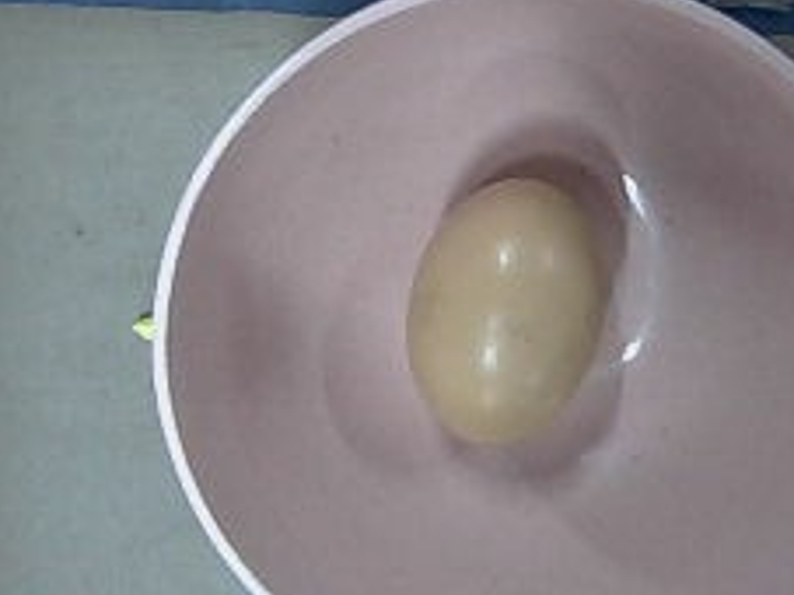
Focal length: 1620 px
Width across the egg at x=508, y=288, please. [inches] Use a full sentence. For the egg at x=508, y=288, the width is 1.6 inches.
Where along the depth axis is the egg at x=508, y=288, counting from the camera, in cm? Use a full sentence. The egg at x=508, y=288 appears at a camera distance of 33.7 centimeters.
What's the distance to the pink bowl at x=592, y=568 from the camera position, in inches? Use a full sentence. The camera is separated from the pink bowl at x=592, y=568 by 13.7 inches.
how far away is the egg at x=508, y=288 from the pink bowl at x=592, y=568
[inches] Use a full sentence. The pink bowl at x=592, y=568 and the egg at x=508, y=288 sit about 2.5 inches from each other.
